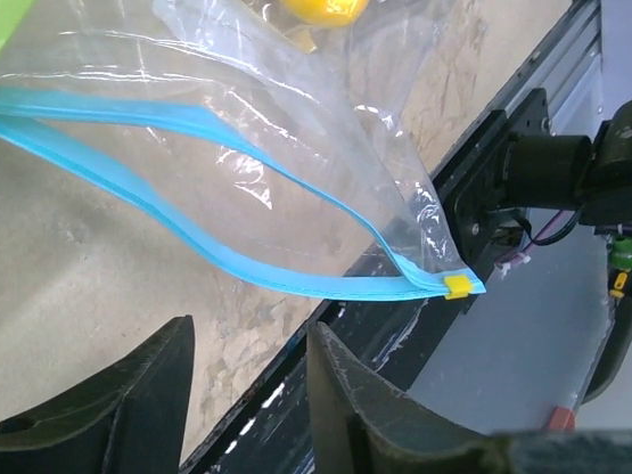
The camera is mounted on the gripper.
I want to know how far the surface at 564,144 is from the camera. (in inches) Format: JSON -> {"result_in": 16.2}
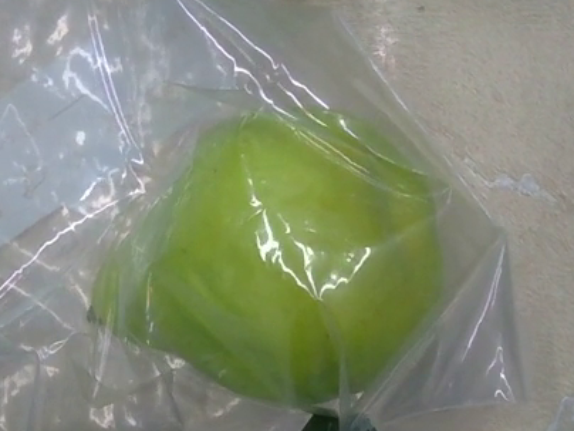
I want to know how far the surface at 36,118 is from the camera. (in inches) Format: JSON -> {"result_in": 8.0}
